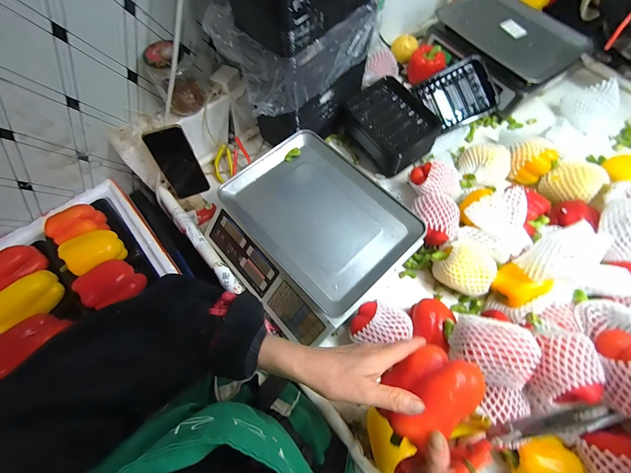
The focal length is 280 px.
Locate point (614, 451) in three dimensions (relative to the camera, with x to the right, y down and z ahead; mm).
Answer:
(402, 290, 376)

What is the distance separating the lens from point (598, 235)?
44.6 cm

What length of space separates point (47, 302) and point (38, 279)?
0.156 feet

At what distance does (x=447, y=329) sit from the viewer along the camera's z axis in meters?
0.449

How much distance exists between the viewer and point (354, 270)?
47.5 centimetres

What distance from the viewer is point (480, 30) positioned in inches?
28.22

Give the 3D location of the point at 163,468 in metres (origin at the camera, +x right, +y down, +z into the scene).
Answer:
(-0.098, 0.149, 0.180)

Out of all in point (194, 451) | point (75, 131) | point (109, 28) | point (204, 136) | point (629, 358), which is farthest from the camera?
point (204, 136)

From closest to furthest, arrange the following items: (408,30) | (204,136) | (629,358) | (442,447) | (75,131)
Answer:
(442,447)
(629,358)
(75,131)
(204,136)
(408,30)

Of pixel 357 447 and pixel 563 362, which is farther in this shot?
pixel 357 447

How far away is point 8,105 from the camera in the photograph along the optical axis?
0.441 m

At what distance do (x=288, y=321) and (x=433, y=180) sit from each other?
15.37 inches

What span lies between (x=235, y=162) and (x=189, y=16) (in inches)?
10.89

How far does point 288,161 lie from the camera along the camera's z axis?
567 mm

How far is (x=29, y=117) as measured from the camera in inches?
18.54

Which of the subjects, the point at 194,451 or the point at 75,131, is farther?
the point at 75,131

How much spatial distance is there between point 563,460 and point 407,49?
93.6 cm

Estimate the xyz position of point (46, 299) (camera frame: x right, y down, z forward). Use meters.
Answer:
(-0.493, 0.115, 0.513)

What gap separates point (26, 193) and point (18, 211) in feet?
0.153

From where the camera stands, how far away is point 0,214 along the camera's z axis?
1.792ft

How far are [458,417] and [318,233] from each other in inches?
13.13

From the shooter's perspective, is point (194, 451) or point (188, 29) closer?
point (194, 451)

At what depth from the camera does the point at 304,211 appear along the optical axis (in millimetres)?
542
